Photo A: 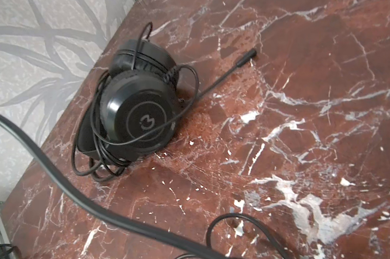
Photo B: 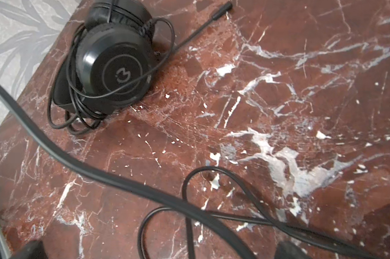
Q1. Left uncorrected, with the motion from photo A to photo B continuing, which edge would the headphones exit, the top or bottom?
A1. top

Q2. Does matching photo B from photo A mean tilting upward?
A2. no

